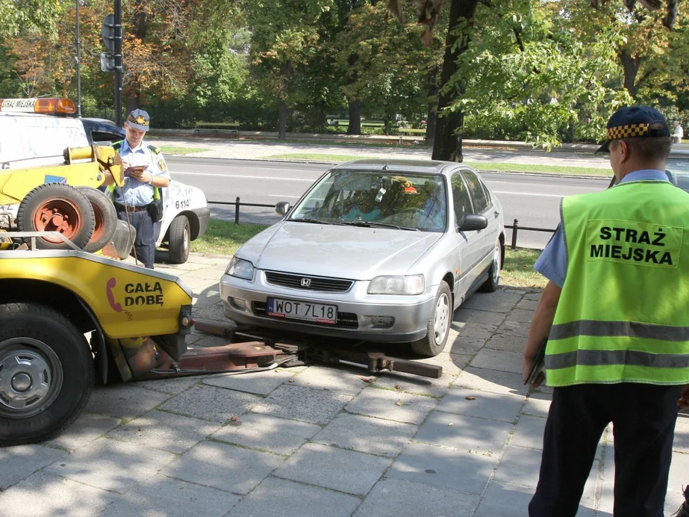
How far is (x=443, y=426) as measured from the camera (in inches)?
196

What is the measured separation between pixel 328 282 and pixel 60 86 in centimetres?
3648

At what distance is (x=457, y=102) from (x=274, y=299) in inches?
182

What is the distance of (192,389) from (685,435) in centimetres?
352

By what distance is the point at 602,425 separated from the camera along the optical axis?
2803mm

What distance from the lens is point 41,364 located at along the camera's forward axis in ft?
14.2

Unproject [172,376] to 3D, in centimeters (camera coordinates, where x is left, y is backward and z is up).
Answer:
(129, -548, -88)

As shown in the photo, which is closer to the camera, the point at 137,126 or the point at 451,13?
the point at 137,126

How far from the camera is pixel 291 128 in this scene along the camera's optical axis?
42.1 m

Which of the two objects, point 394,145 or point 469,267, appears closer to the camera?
point 469,267

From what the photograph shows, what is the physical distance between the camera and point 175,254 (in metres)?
9.76

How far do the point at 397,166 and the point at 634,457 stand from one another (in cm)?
525

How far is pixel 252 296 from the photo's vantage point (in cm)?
604

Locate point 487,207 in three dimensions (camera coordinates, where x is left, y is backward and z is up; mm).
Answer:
(-1671, -8460, 596)

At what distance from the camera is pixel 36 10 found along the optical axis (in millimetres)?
19369

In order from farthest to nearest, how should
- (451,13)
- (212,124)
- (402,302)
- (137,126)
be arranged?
1. (212,124)
2. (451,13)
3. (137,126)
4. (402,302)

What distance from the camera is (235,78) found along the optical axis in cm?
4323

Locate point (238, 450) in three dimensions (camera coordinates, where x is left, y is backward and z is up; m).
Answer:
(0.65, -4.48, -1.17)

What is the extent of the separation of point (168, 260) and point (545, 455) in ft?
25.6

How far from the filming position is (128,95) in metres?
38.4

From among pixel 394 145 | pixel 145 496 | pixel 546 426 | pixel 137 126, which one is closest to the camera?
pixel 546 426

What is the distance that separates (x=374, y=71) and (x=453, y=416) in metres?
33.5
